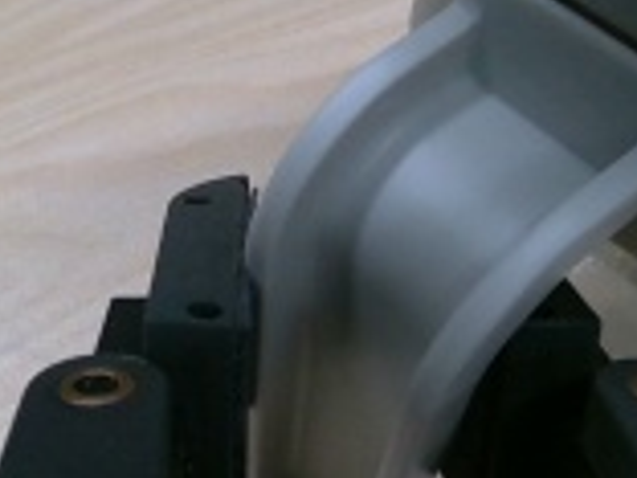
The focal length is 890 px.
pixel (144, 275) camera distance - 169 millimeters
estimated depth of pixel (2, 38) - 207 millimeters
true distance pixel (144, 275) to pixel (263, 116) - 47 millimeters
